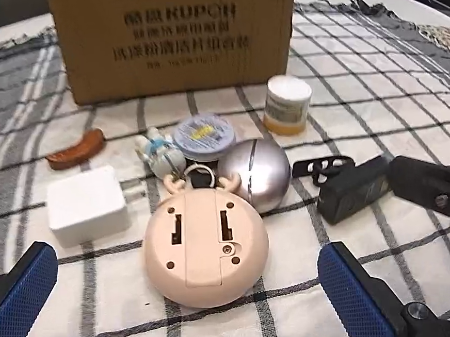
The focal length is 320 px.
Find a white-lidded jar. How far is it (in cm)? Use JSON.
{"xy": [287, 96], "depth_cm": 24.9}
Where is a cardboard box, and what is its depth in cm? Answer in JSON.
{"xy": [172, 14], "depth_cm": 26.1}
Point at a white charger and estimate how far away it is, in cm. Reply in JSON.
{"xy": [86, 203], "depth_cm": 19.9}
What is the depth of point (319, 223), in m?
0.201
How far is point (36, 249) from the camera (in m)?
0.101
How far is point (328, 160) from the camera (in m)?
0.228
